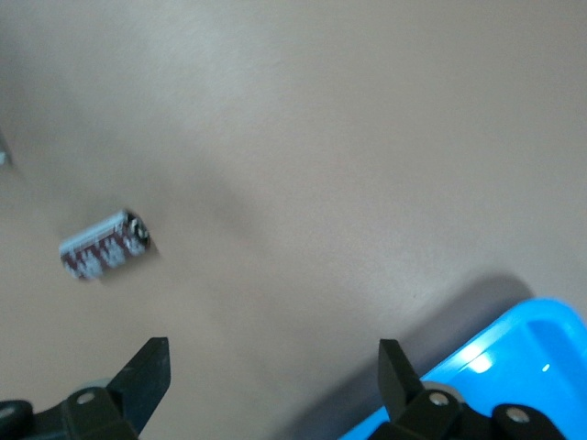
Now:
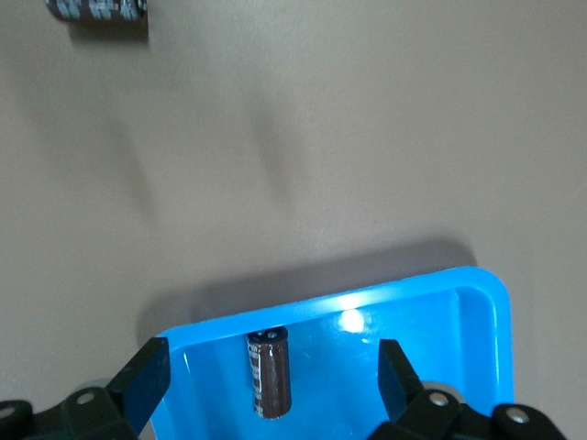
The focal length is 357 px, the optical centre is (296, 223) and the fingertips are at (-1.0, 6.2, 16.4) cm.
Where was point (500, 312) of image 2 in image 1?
[575, 330]
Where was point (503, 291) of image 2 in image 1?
[567, 311]
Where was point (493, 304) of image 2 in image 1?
[566, 327]
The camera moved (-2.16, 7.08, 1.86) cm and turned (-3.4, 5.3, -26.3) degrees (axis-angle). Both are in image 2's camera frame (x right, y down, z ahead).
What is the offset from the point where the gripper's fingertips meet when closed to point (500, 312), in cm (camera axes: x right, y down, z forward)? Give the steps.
Match in image 1: (575, 330)
Lens distortion: small
Without the rotation = (575, 330) rotated by (3.4, -5.3, 26.3) degrees = (457, 399)
Shift in y = 399 - 312 = 87 px
Pixels from centre = 399 - 223 = 176 px
Depth = (focal length * move down - pixels from centre * move ahead) / shift = (357 * 7.08 - 176 * 1.86) / 87 = (2527.56 - 327.36) / 87 = 2200.2 / 87 = 25.3 cm
Right of the camera = (x - centre x) * depth / focal length = (500 - 296) * 25.3 / 357 = 14.5 cm
Down from the camera = (y - centre y) * depth / focal length = (312 - 223) * 25.3 / 357 = 6.3 cm
From the fingertips = (right, down, depth) - fingertips = (14.5, 6.3, 25.3) - (-1.0, 6.2, 16.4) = (15.5, 0.1, 8.9) cm
Between the fingers? no
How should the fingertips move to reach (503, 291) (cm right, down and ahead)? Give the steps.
Match in image 1: (567, 311)
Lens distortion: small
Without the rotation = (567, 311) rotated by (3.4, -5.3, 26.3) degrees = (459, 380)
Shift in y = 380 - 291 = 89 px
Pixels from centre = 380 - 223 = 157 px
Depth = (focal length * move down - pixels from centre * move ahead) / shift = (357 * 7.08 - 157 * 1.86) / 89 = (2527.56 - 292.02) / 89 = 2235.54 / 89 = 25.1 cm
Right of the camera ≈ 14.7 cm
Down from the camera ≈ 4.9 cm
From the fingertips = (right, down, depth) - fingertips = (14.7, 4.9, 25.1) - (-1.0, 6.2, 16.4) = (15.7, -1.3, 8.7) cm
Between the fingers? no
